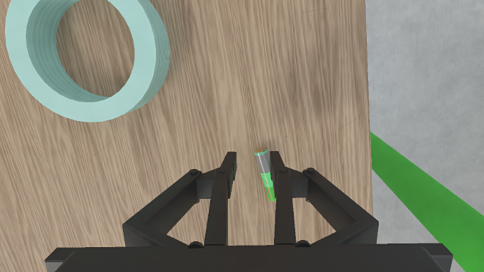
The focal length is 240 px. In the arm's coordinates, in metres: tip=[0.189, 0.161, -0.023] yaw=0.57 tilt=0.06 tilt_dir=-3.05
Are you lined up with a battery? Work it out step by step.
Battery: at (265, 171)
Going straight down, the gripper lands at: (255, 142)
Offset right in the image ≈ 0.008 m
Offset up in the image ≈ -0.021 m
Image right, in the arm's axes = (cos(yaw), sin(yaw)) = (cos(0.57), sin(0.57)) = (0.842, 0.540)
Image up, in the arm's axes = (-sin(yaw), cos(yaw)) = (-0.540, 0.842)
Move = offset right * image right + offset up * image up = 0.008 * (0.842, 0.540) + (-0.021) * (-0.540, 0.842) = (0.018, -0.013) m
Target = tip + move = (0.189, 0.161) + (0.018, -0.013) = (0.207, 0.148) m
Length of the move = sqrt(0.018^2 + (-0.013)^2) = 0.022 m
Lined up (within 0.02 m)? 0.022 >= 0.02, so no
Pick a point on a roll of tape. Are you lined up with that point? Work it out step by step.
Roll of tape: at (39, 44)
Going straight down, the gripper lands at: (255, 142)
Offset right in the image ≈ -0.155 m
Offset up in the image ≈ 0.080 m
Image right, in the arm's axes = (cos(yaw), sin(yaw)) = (cos(0.57), sin(0.57)) = (0.842, 0.540)
Image up, in the arm's axes = (-sin(yaw), cos(yaw)) = (-0.540, 0.842)
Move = offset right * image right + offset up * image up = -0.155 * (0.842, 0.540) + 0.080 * (-0.540, 0.842) = (-0.174, -0.016) m
Target = tip + move = (0.189, 0.161) + (-0.174, -0.016) = (0.015, 0.145) m
Length of the move = sqrt((-0.174)^2 + (-0.016)^2) = 0.175 m
Lined up (within 0.02 m)? 0.175 >= 0.02, so no
